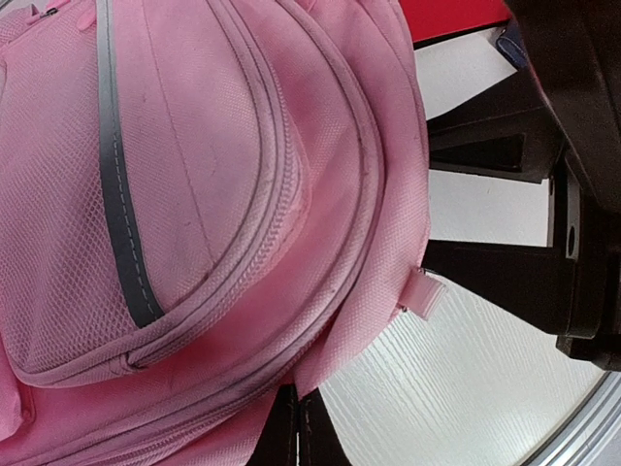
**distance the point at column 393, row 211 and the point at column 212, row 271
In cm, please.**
5.3

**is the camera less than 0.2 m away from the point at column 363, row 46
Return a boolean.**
true

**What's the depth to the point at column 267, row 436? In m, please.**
0.065

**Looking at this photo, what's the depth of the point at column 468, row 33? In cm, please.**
24.2

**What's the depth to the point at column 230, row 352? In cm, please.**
8.6

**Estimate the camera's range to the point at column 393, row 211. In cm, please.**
9.1

